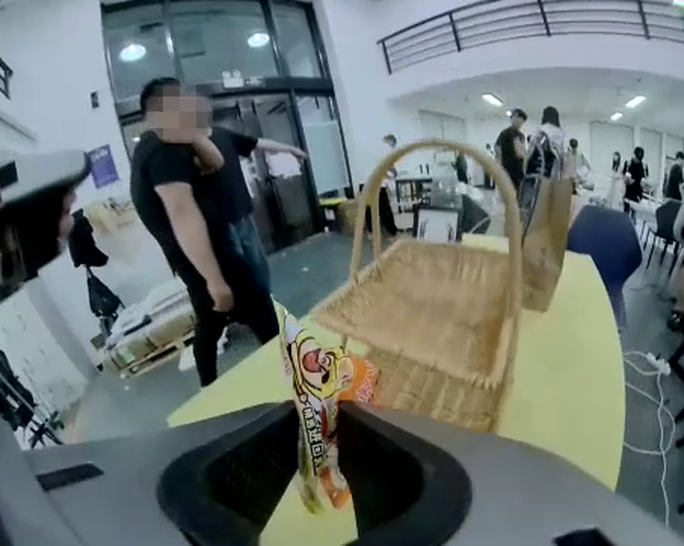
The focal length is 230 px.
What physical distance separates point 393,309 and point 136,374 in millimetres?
2304

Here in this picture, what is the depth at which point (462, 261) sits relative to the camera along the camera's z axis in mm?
274

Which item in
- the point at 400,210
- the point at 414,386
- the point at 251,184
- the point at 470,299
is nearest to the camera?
the point at 470,299

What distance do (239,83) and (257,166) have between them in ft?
4.04

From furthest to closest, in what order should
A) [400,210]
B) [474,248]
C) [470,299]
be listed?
1. [400,210]
2. [474,248]
3. [470,299]

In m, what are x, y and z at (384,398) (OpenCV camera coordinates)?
(0.067, 0.191, 0.317)

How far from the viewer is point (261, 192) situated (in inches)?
128.13

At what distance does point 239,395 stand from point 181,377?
152.5 cm

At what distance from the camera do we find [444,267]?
0.28 m

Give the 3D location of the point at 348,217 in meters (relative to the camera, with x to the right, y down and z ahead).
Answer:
(0.100, -0.878, 3.605)

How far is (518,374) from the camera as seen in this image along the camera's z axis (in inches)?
12.55

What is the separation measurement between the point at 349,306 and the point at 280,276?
2666 mm

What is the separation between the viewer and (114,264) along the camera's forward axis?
1.92m

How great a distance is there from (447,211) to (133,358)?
2.31m

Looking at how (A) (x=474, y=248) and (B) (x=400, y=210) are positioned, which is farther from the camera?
(B) (x=400, y=210)

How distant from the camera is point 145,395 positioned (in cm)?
122.4

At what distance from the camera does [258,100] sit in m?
2.80

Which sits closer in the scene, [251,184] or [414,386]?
[414,386]

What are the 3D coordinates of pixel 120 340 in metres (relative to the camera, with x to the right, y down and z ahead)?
(-1.810, 0.524, 1.334)

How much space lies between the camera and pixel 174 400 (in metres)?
1.20

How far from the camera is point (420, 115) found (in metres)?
4.73

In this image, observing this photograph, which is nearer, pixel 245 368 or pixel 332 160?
pixel 245 368

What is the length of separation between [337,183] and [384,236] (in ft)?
4.92
